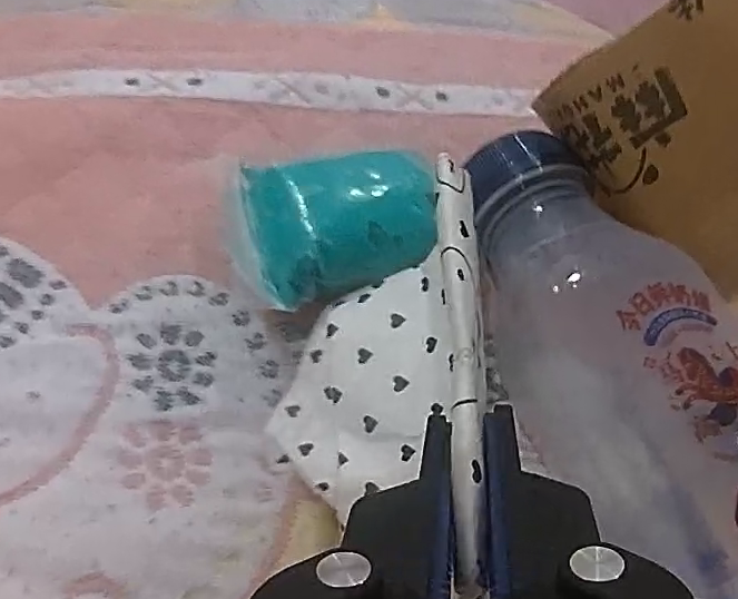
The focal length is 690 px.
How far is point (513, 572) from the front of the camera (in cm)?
8.0

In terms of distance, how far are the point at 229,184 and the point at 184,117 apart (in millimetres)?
34

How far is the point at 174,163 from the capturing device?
207 mm

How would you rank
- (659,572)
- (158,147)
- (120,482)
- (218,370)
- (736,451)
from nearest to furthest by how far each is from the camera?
(659,572)
(736,451)
(120,482)
(218,370)
(158,147)

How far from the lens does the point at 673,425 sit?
125mm

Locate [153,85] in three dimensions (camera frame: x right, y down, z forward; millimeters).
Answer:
(-78, -74, 226)

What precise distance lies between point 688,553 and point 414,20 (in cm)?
25.0

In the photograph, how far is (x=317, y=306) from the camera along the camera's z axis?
18.5cm

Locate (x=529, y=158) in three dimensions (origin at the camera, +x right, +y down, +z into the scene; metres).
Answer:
(0.042, -0.038, 0.176)

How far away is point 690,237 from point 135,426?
0.148 metres

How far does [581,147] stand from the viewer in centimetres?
17.3

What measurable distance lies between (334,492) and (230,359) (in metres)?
0.046

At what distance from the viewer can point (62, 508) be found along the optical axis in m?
0.140

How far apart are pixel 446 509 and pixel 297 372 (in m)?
0.073

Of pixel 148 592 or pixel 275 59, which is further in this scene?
pixel 275 59

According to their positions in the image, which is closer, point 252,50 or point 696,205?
point 696,205

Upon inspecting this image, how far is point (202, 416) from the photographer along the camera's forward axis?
0.161 meters

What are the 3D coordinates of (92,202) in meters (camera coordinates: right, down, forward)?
(-0.083, -0.028, 0.193)

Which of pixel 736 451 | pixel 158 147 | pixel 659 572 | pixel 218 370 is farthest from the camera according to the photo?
pixel 158 147

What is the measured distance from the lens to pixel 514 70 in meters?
0.273

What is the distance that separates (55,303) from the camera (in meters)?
0.171

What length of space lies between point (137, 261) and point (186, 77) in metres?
0.083

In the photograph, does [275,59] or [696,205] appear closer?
[696,205]
